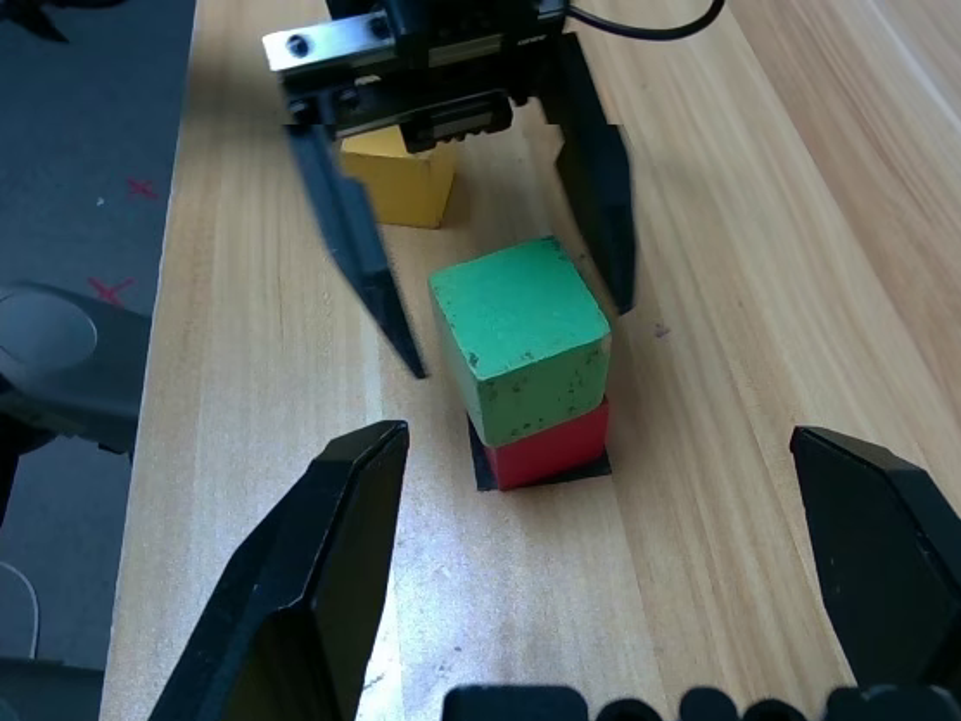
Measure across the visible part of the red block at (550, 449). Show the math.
Actual size: about 4.2 cm
Edges: (494, 474), (606, 426)
Apparent size = sqrt((606 - 494)^2 + (474 - 426)^2) = 122 px
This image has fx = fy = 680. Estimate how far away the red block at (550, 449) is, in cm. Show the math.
Depth = focal length * actual size / apparent size = 680 * 4.2 / 122 = 23.4 cm
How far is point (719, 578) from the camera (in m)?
0.229
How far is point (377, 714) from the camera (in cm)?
20.9
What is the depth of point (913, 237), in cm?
30.9
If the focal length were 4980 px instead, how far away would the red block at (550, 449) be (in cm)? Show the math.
Depth = focal length * actual size / apparent size = 4980 * 4.2 / 122 = 171.4 cm
